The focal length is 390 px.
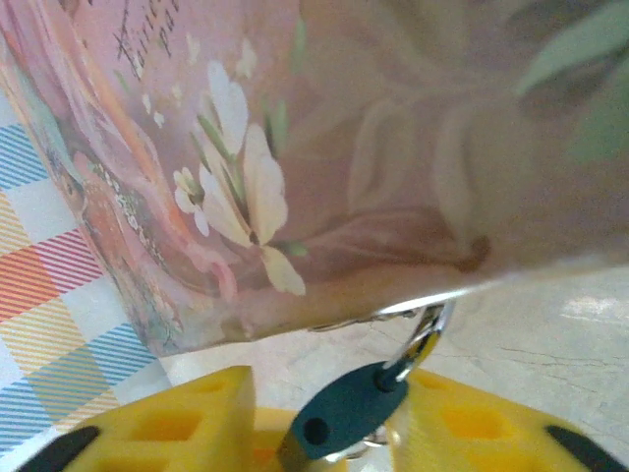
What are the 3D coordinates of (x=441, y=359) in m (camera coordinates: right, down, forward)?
(0.055, 0.051, 0.161)

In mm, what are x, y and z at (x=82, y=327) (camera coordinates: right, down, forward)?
(-366, 145, 614)

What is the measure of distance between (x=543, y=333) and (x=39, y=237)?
26.55 inches

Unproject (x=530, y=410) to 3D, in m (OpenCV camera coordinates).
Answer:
(0.038, 0.030, 0.066)

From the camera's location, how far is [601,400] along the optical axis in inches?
4.68

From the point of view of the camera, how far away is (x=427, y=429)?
61 millimetres

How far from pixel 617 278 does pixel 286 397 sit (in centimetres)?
25.1

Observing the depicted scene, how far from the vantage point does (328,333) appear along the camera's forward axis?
8.55 inches

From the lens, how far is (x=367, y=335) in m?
0.19

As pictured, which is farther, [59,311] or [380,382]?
[59,311]

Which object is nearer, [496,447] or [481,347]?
[496,447]

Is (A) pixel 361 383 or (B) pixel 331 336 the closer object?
(A) pixel 361 383

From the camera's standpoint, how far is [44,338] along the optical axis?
58.2 centimetres

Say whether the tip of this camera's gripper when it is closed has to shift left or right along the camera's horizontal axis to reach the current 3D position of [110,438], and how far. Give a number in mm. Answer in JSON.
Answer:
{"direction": "left", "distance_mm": 33}

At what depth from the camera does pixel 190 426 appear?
0.07 m

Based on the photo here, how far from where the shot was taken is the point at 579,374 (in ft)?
0.40

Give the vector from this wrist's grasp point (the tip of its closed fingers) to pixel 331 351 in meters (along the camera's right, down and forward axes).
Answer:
(0.011, 0.031, 0.131)

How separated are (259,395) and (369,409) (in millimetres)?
298

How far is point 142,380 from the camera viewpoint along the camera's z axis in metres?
0.67

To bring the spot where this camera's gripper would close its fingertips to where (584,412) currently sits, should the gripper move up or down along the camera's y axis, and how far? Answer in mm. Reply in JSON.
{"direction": "down", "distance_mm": 22}

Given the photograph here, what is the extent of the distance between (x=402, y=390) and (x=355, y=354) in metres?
0.14

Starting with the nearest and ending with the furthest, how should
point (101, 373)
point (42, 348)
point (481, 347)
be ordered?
1. point (481, 347)
2. point (42, 348)
3. point (101, 373)

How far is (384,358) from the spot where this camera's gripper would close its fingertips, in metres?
0.11

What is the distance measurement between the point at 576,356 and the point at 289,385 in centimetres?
20.9

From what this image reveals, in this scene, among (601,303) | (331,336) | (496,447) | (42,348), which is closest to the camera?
(496,447)

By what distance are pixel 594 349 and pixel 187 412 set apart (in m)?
0.12

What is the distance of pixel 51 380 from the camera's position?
1.918 ft
